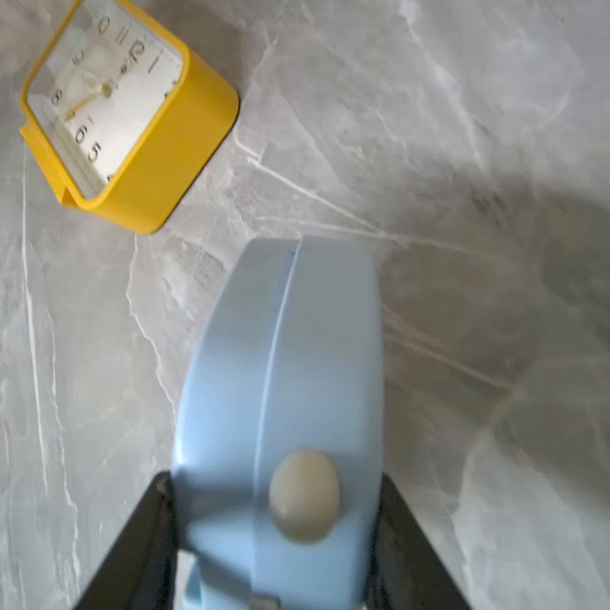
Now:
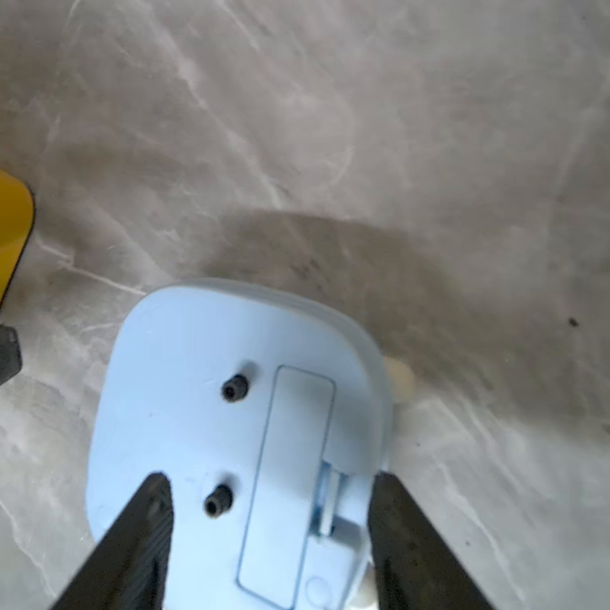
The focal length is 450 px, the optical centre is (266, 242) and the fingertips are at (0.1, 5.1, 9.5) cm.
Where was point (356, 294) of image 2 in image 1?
[537, 237]
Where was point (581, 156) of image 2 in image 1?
out of view
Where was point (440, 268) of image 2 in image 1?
out of view
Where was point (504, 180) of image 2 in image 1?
out of view
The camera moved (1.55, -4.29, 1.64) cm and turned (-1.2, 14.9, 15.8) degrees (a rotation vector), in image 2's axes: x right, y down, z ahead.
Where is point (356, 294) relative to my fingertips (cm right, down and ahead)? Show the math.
In image 1: (537, 237)
Lens distortion: small
Without the rotation = (537, 237) rotated by (1.2, -14.9, -15.8) degrees = (387, 178)
Parallax in y = 178 - 294 = -116 px
Pixels from centre = 178 - 242 = -64 px
Depth = (focal length × move down - pixels from centre × move ahead) / parallax = (450 × (-4.29) - (-64) × 1.64) / (-116) = (-1930.5 - (-104.96)) / (-116) = -1825.54 / (-116) = 15.7 cm
Right of the camera = (x - centre x) × depth / focal length = (356 - 266) × 15.7 / 450 = 3.1 cm
Down from the camera = (y - centre y) × depth / focal length = (294 - 242) × 15.7 / 450 = 1.8 cm
Offset = (right, down, depth) - fingertips = (3.1, 1.8, 15.7) - (0.1, 5.1, 9.5) = (3.0, -3.3, 6.2) cm
If I closed now, would that point be between the fingertips? no
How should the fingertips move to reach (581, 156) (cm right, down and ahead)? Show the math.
In image 1: out of view, so can't triangulate
Estimated depth ≈ 14.2 cm
Right of the camera ≈ 9.9 cm
Down from the camera ≈ -2.5 cm
Offset = (right, down, depth) - fingertips = (9.9, -2.5, 14.2) - (0.1, 5.1, 9.5) = (9.8, -7.6, 4.7) cm
If I closed now, would that point be between the fingertips? no
